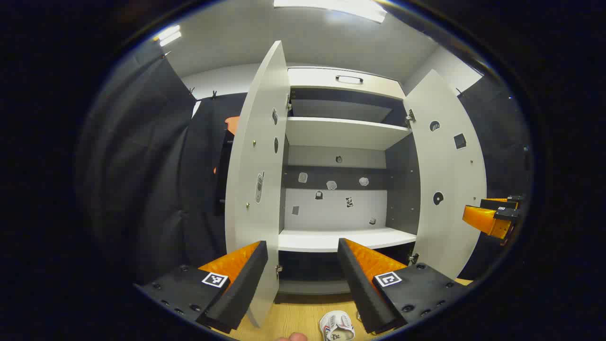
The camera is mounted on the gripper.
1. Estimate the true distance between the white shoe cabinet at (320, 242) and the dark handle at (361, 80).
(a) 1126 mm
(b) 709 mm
(b)
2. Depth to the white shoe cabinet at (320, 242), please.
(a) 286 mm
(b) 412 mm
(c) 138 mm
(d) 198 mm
(b)
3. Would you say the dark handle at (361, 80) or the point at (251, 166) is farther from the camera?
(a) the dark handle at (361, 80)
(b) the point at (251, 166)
(a)
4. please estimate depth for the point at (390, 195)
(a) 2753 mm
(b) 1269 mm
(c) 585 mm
(c)
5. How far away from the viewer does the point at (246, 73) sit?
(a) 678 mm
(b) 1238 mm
(b)
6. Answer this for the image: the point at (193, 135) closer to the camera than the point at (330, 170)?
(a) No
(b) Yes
(a)
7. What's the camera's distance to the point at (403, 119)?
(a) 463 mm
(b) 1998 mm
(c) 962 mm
(a)
